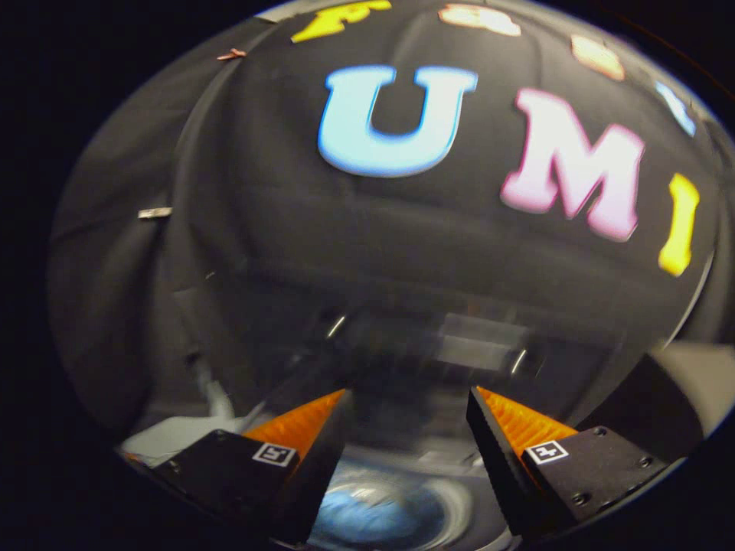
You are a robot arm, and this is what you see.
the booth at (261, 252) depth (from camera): 58.0 cm
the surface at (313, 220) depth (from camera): 51.7 cm
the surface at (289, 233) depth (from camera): 54.2 cm
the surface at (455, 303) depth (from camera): 49.3 cm
